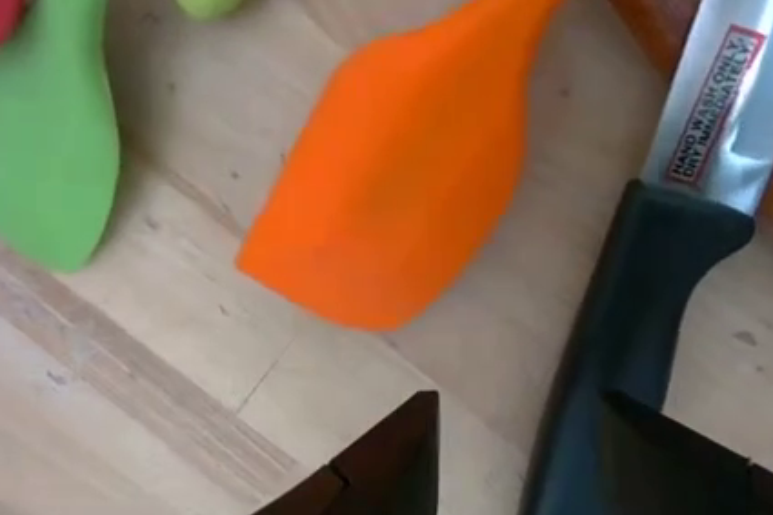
Q: As viewed from the wrist camera, by how much is the knife @ <646, 319> above or below the gripper's line? Give it in mm. Roughly is fine. Number only. Count down as positive.
A: -16
Q: How far apart are the fingertips and the orange spatula @ <402, 171>? Give it in mm. Roughly is fine. Number only.
A: 49
Q: In this picture, the knife @ <646, 319> is left of the gripper or right?
A: right
Q: Robot, how far forward along the gripper's axis is the knife @ <646, 319> from your fingertips? Give it in mm. Roughly is fine. Number only.
A: 8
